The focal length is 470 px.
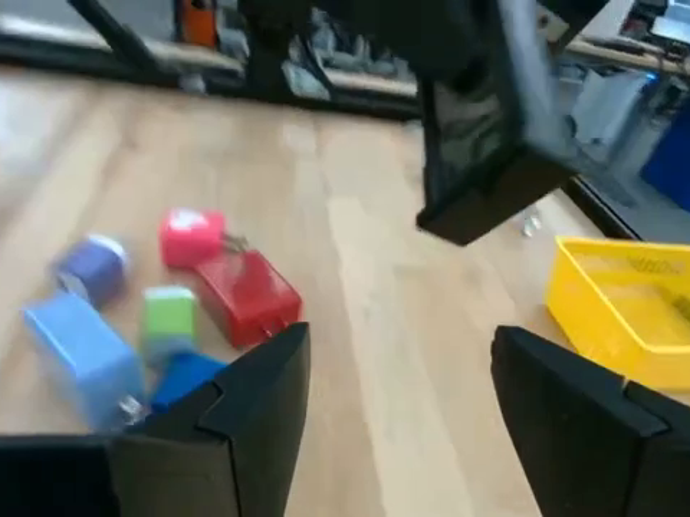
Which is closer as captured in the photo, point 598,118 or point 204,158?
point 204,158

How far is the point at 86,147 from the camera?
432 millimetres

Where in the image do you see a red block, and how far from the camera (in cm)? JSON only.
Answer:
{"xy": [252, 299], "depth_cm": 28.3}

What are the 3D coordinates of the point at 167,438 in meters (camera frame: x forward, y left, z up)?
(0.057, 0.022, -0.022)

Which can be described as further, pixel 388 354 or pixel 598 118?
pixel 598 118

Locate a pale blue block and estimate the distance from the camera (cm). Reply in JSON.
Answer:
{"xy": [85, 352], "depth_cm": 21.2}

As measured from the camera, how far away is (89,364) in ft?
0.68

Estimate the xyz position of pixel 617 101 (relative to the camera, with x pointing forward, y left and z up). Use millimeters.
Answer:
(3047, -1820, 1052)

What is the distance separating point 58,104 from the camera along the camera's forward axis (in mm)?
486

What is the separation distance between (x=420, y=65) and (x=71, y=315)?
20.0 centimetres

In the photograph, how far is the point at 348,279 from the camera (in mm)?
355

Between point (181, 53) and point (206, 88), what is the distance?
0.292ft

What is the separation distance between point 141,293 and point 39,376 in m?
0.08

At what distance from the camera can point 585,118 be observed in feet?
10.67

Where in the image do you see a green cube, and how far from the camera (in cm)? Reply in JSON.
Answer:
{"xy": [168, 312], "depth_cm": 26.0}

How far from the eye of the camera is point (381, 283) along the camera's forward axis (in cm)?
35.8

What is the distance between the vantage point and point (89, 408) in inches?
8.38

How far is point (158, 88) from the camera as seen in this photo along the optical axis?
0.56 m

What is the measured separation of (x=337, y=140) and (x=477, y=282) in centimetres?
25.9

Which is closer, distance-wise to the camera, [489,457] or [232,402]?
[232,402]
